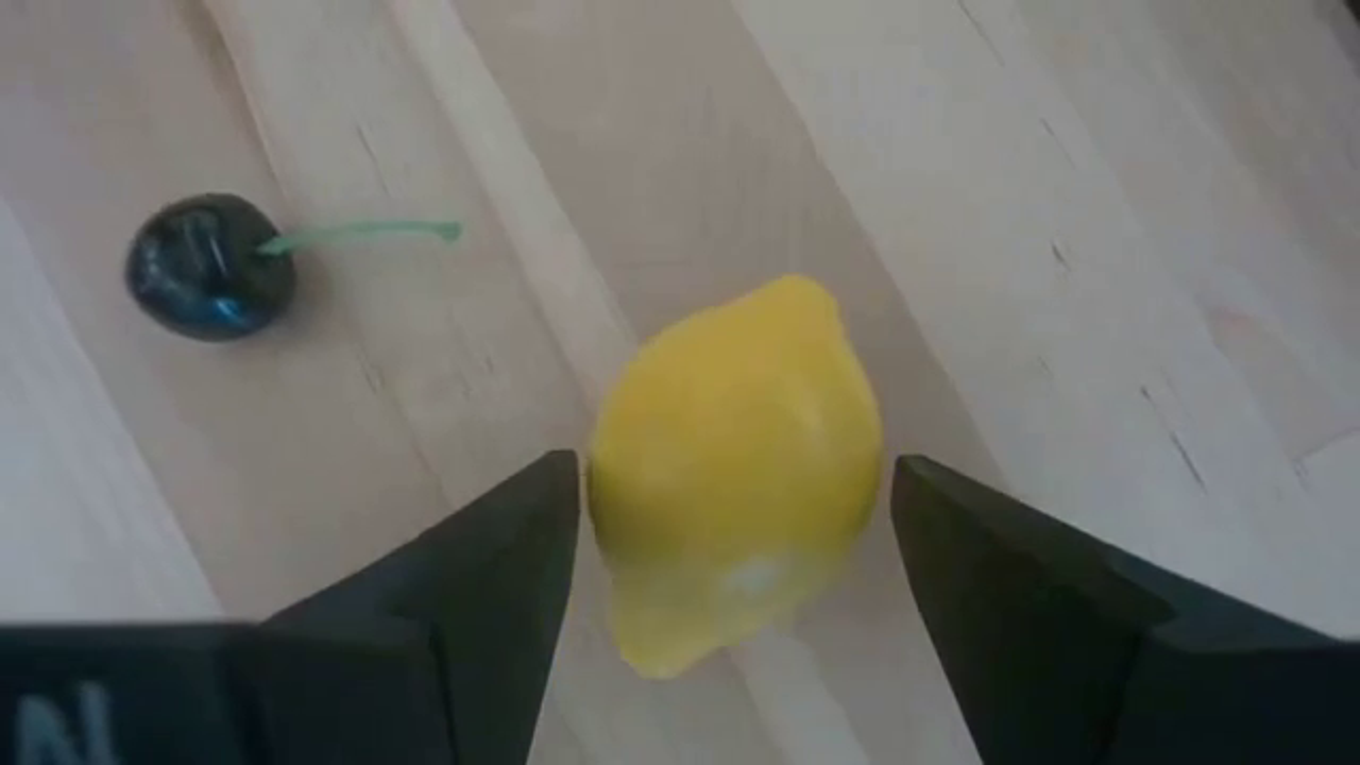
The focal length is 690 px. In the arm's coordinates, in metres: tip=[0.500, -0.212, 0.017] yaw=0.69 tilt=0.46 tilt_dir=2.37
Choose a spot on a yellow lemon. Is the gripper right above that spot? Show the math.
Yellow lemon: pixel (734, 472)
Going straight down, the gripper lands at: (750, 498)
Error right in the image: about -0.003 m
Error up in the image: about 0.004 m
Image right, in the arm's axes = (cos(yaw), sin(yaw)) = (cos(0.69), sin(0.69)) = (0.771, 0.637)
Image up, in the arm's axes = (-sin(yaw), cos(yaw)) = (-0.637, 0.771)
Move = error right * image right + error up * image up = -0.003 * (0.771, 0.637) + 0.004 * (-0.637, 0.771) = (-0.005, 0.001) m
Target = tip + move = (0.500, -0.212) + (-0.005, 0.001) = (0.495, -0.211) m
Length of the move = sqrt((-0.005)^2 + 0.001^2) = 0.005 m
Lined up (within 0.02 m)? 0.005 < 0.02, so yes
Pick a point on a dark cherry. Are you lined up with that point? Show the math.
Dark cherry: pixel (205, 264)
Going straight down, the gripper lands at: (750, 498)
Error right in the image: about -0.092 m
Error up in the image: about 0.038 m
Image right, in the arm's axes = (cos(yaw), sin(yaw)) = (cos(0.69), sin(0.69)) = (0.771, 0.637)
Image up, in the arm's axes = (-sin(yaw), cos(yaw)) = (-0.637, 0.771)
Move = error right * image right + error up * image up = -0.092 * (0.771, 0.637) + 0.038 * (-0.637, 0.771) = (-0.095, -0.029) m
Target = tip + move = (0.500, -0.212) + (-0.095, -0.029) = (0.405, -0.241) m
Length of the move = sqrt((-0.095)^2 + (-0.029)^2) = 0.099 m
Lined up (within 0.02 m)? 0.099 >= 0.02, so no
